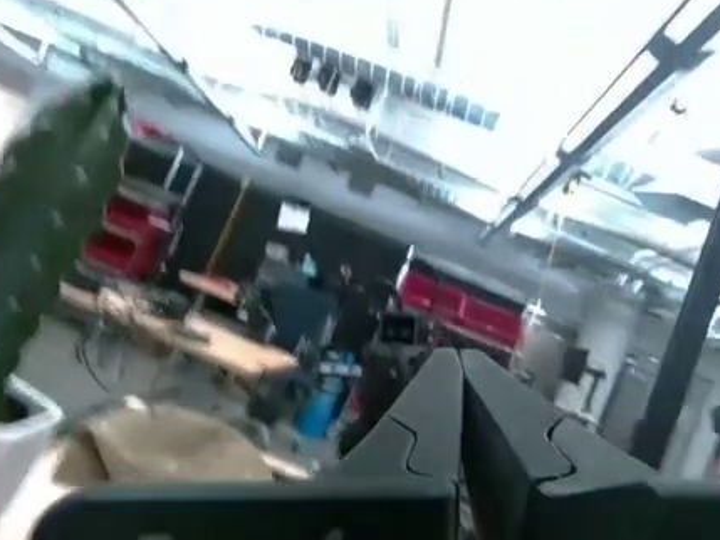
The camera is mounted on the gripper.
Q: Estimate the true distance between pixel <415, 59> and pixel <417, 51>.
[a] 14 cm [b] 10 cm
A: b
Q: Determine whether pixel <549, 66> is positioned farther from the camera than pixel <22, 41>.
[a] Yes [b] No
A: b
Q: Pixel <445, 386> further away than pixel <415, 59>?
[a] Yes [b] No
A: b
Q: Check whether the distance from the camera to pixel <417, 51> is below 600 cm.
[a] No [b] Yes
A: b
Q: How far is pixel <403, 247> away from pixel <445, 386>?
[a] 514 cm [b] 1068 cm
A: a
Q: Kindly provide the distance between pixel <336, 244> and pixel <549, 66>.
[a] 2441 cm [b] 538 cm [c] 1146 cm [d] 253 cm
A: d
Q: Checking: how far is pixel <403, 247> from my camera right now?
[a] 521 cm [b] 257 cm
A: a
